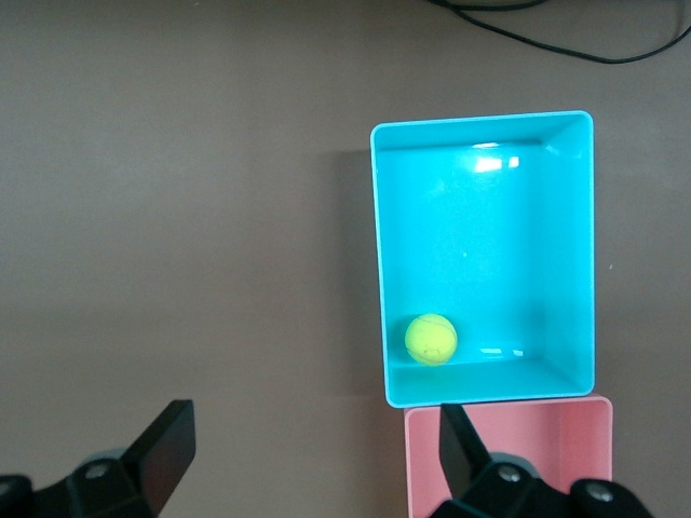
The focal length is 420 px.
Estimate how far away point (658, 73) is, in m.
0.54
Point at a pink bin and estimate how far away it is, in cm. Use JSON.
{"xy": [563, 436], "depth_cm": 57.4}
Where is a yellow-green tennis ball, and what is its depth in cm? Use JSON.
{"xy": [430, 335], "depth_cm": 51.3}
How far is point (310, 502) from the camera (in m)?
0.59
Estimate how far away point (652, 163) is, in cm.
55.1
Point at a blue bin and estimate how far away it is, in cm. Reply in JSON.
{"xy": [483, 199], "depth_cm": 55.6}
